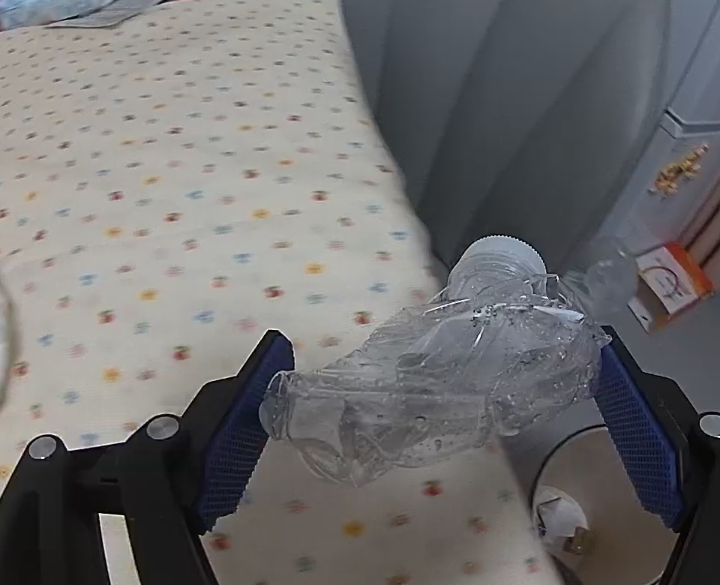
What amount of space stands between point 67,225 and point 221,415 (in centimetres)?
21.8

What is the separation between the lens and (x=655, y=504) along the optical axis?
0.222 feet

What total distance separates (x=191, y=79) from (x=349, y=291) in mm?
243

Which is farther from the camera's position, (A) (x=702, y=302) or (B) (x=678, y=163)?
(A) (x=702, y=302)

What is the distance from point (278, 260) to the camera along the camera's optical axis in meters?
0.242

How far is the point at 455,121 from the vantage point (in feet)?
1.775

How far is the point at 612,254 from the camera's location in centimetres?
87.8

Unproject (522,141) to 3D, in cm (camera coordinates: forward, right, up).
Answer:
(47.2, 18.0, 16.7)

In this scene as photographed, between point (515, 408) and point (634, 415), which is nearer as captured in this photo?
point (634, 415)

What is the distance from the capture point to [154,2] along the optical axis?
429 millimetres

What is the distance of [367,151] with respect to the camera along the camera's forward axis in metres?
0.309

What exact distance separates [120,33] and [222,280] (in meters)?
0.345

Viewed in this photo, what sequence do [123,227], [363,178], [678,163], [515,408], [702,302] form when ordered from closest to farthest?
1. [515,408]
2. [123,227]
3. [363,178]
4. [678,163]
5. [702,302]

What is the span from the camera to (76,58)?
0.346m

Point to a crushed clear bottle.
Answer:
(437,394)

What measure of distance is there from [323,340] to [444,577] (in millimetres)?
119

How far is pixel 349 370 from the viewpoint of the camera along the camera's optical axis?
111 mm

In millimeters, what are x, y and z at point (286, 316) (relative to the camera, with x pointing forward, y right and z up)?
(223, -36, -12)
